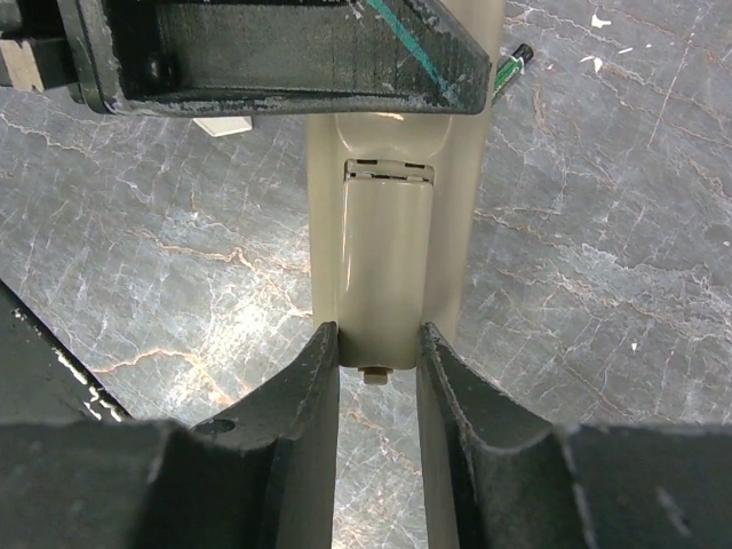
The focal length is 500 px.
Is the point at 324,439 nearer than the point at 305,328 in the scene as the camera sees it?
Yes

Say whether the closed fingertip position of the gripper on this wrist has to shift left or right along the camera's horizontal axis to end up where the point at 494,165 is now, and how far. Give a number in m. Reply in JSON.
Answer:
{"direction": "right", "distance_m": 0.069}

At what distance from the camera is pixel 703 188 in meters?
0.263

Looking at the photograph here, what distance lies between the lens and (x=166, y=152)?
30.0 centimetres

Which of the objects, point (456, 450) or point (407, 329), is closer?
point (456, 450)

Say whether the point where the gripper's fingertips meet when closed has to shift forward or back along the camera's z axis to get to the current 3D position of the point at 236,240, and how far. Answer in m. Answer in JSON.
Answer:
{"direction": "forward", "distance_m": 0.141}

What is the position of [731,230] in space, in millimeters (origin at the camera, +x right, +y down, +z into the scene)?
(200, -24, 260)

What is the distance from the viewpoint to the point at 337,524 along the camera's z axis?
27.1 cm

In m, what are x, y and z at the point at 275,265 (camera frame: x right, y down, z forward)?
(-0.052, -0.005, 0.287)

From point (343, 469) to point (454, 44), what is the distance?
0.762 feet

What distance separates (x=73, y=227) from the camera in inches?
11.91

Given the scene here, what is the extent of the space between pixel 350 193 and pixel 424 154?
0.022 meters

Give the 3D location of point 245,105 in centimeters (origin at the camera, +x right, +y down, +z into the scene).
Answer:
(-2.7, -3.7, 11.0)

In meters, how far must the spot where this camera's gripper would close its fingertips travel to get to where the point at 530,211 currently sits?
0.160

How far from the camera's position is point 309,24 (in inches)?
4.19

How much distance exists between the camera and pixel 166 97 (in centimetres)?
11.0

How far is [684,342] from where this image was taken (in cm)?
25.8

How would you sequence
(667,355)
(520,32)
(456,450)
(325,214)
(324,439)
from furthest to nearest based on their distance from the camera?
1. (520,32)
2. (667,355)
3. (325,214)
4. (324,439)
5. (456,450)

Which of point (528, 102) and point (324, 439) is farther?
point (528, 102)

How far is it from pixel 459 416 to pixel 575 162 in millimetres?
235

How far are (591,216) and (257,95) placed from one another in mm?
217

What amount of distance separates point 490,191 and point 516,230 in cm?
2.6

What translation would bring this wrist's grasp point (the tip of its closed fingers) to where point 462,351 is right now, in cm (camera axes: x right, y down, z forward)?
(4.9, 2.5, 12.2)

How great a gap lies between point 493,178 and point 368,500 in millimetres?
191

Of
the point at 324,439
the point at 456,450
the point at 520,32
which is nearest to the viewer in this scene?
the point at 456,450

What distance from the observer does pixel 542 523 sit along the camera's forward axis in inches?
1.65

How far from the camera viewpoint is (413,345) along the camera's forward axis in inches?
5.46
